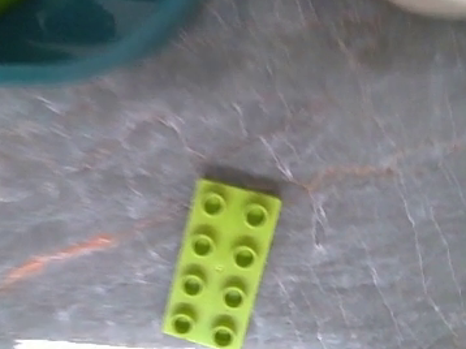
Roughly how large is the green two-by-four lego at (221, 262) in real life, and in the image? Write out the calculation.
Actual span ≈ 6.2 cm
Edges: (201, 343), (240, 188)
Span in the image = √((240 - 201)² + (343 - 188)²) = 160 px
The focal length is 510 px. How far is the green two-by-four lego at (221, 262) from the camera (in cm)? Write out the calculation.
Distance from the camera = focal length × actual span / span in the image = 510 × 6.2 / 160 = 19.8 cm
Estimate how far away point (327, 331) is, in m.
0.197
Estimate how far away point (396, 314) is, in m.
0.191
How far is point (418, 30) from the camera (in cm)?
17.7
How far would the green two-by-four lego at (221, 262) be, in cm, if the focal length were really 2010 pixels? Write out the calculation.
Distance from the camera = focal length × actual span / span in the image = 2010 × 6.2 / 160 = 77.9 cm
